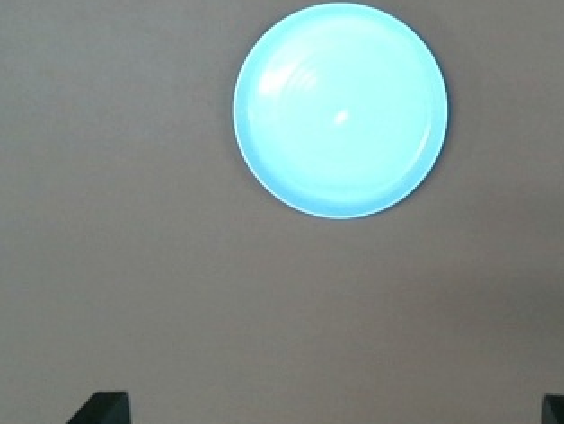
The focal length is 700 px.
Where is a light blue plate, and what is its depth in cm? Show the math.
Position in the image: (340, 92)
Edges: (340, 4), (340, 218)
Apparent size = 218 - 4 = 214 px
Real size ~ 18.5 cm
Distance = focal length * real size / apparent size = 700 * 18.5 / 214 = 60.5 cm
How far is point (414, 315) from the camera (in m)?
0.634
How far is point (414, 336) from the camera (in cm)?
63.6
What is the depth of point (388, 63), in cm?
61.0
